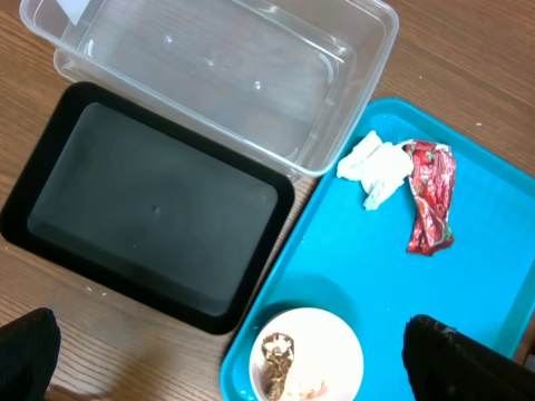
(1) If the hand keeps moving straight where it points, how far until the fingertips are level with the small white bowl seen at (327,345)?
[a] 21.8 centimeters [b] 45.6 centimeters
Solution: [a]
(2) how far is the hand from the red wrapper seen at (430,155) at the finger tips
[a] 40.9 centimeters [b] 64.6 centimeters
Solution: [a]
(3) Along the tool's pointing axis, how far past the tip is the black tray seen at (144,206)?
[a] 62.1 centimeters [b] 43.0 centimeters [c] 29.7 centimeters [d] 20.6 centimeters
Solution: [c]
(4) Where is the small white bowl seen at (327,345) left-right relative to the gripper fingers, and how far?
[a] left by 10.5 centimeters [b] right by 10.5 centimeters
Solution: [b]
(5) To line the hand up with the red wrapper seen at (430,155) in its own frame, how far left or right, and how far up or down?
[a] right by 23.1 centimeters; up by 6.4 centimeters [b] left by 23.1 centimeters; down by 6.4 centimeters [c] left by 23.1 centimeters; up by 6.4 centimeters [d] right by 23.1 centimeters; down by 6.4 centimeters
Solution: [d]
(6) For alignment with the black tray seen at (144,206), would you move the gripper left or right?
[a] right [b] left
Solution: [b]
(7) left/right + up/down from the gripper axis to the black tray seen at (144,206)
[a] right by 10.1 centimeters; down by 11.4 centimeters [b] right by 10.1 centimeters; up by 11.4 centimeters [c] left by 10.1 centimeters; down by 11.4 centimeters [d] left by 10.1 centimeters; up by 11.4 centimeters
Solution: [c]
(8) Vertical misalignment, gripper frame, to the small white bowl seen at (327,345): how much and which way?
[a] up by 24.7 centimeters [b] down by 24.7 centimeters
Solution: [b]
